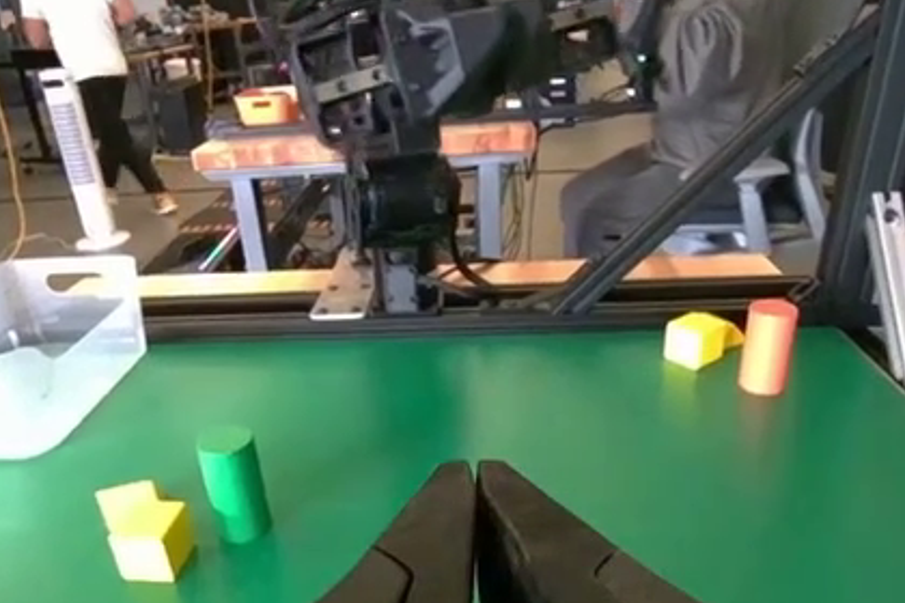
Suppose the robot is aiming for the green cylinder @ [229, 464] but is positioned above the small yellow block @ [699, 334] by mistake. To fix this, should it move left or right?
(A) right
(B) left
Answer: B
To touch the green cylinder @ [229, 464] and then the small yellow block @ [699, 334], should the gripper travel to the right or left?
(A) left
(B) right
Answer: B
